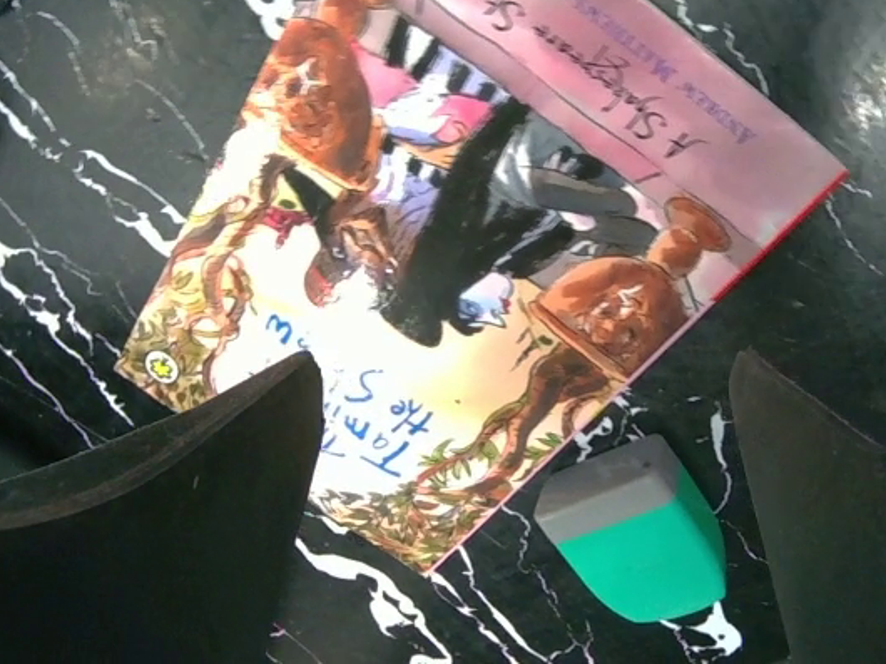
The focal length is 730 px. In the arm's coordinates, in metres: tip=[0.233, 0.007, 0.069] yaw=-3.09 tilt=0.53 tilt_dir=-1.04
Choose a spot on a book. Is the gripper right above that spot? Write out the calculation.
Book: pixel (499, 196)
Going straight down, the gripper lands at: (558, 261)
Offset right in the image ≈ -0.016 m
Offset up in the image ≈ 0.018 m
Image right, in the arm's axes = (cos(yaw), sin(yaw)) = (cos(-3.09), sin(-3.09)) = (-0.999, -0.052)
Image up, in the arm's axes = (-sin(yaw), cos(yaw)) = (0.052, -0.999)
Move = offset right × image right + offset up × image up = -0.016 × (-0.999, -0.052) + 0.018 × (0.052, -0.999) = (0.017, -0.017) m
Target = tip + move = (0.233, 0.007) + (0.017, -0.017) = (0.250, -0.010) m
Length of the move = √(0.017² + (-0.017)²) = 0.024 m
Lined up (within 0.02 m)? 0.024 ≥ 0.02, so no
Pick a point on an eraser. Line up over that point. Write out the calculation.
Eraser: pixel (632, 531)
Going straight down, the gripper lands at: (558, 261)
Offset right in the image ≈ 0.026 m
Offset up in the image ≈ -0.076 m
Image right, in the arm's axes = (cos(yaw), sin(yaw)) = (cos(-3.09), sin(-3.09)) = (-0.999, -0.052)
Image up, in the arm's axes = (-sin(yaw), cos(yaw)) = (0.052, -0.999)
Move = offset right × image right + offset up × image up = 0.026 × (-0.999, -0.052) + (-0.076) × (0.052, -0.999) = (-0.030, 0.075) m
Target = tip + move = (0.233, 0.007) + (-0.030, 0.075) = (0.203, 0.082) m
Length of the move = √((-0.030)² + 0.075²) = 0.081 m
Lined up before the move (within 0.02 m)? 0.081 ≥ 0.02, so no
